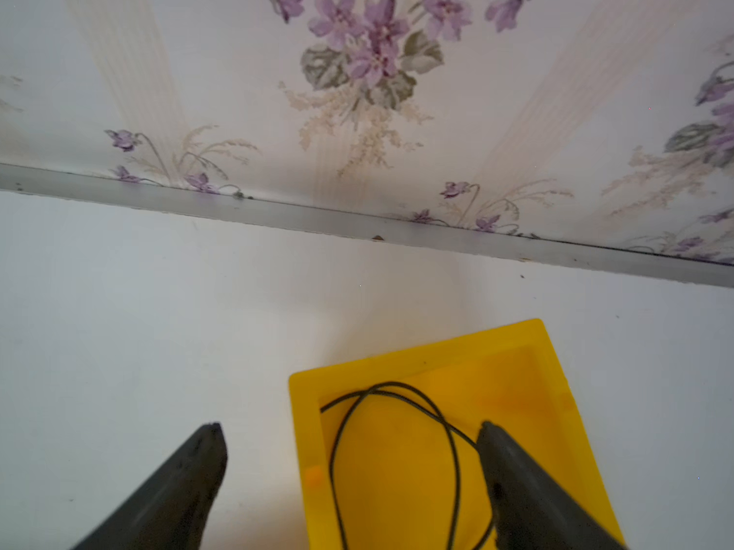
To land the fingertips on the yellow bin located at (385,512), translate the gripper 2.2 centimeters to the right, 11.2 centimeters down and 4.1 centimeters forward.
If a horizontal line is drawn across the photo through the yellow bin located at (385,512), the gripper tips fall above it.
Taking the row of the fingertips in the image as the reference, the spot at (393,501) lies below it.
